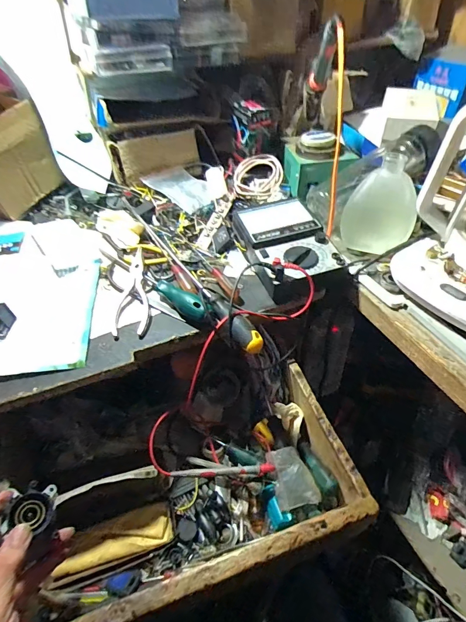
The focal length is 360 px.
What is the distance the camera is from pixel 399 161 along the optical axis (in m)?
0.464

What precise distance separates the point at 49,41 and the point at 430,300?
1071mm

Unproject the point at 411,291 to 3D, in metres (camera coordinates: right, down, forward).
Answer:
(0.215, -0.024, 0.433)

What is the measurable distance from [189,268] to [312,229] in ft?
0.610

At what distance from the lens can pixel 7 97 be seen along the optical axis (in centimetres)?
64.6

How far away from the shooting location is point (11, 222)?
62.3cm

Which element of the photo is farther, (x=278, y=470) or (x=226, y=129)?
(x=226, y=129)

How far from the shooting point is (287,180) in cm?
66.1

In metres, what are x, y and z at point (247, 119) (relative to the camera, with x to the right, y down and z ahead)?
(0.025, -0.323, 0.607)

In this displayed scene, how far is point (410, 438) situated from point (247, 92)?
723 mm

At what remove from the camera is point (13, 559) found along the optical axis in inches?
11.77

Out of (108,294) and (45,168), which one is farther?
(45,168)

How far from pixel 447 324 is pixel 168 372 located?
1.235 ft

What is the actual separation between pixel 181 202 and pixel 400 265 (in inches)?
13.88

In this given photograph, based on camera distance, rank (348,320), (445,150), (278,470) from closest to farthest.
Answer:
(445,150) → (278,470) → (348,320)

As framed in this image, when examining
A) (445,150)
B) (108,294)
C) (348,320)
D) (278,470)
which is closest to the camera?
(445,150)

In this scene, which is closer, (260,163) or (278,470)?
(278,470)

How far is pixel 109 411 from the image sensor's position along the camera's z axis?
0.494m

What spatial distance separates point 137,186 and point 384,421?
655mm

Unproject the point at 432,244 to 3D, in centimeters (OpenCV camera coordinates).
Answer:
(26.1, -8.7, 46.8)

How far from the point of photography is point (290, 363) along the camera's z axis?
1.657 ft

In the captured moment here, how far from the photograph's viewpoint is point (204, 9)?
0.557m

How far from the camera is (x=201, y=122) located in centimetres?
66.0
